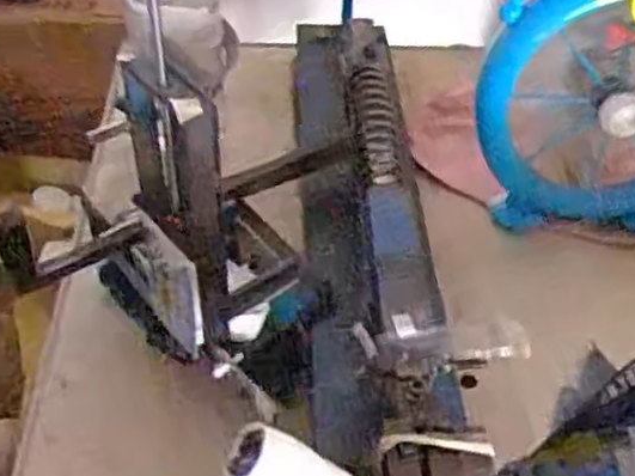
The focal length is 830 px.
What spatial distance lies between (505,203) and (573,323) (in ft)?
0.414

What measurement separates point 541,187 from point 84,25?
2.516 feet

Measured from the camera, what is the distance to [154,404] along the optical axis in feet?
2.132

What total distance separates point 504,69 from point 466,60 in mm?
327

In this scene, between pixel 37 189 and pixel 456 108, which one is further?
pixel 37 189

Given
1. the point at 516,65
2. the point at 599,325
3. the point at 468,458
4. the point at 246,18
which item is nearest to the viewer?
the point at 468,458

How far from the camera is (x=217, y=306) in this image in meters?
0.543

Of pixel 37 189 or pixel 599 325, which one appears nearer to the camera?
pixel 599 325

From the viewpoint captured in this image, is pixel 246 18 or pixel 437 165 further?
pixel 246 18

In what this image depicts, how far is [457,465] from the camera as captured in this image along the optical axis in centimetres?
40.8

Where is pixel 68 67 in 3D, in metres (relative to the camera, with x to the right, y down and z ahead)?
(-0.365, -0.253, 1.254)

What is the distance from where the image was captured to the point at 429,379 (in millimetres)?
447

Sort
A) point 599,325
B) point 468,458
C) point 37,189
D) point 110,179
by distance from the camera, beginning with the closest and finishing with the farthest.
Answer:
point 468,458
point 599,325
point 110,179
point 37,189

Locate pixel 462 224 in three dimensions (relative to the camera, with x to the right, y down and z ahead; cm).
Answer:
(13.6, -1.3, 77.7)

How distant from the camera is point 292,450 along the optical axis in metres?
0.313

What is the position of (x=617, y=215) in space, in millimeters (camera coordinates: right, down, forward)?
(276, -20, 746)

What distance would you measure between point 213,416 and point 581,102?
1.297 ft

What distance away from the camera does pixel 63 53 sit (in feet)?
4.097

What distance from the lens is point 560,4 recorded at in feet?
2.077

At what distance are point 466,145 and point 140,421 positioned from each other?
441 millimetres

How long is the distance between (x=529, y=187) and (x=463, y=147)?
0.140 metres

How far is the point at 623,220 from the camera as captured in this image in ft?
2.445

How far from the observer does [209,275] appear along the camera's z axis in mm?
534
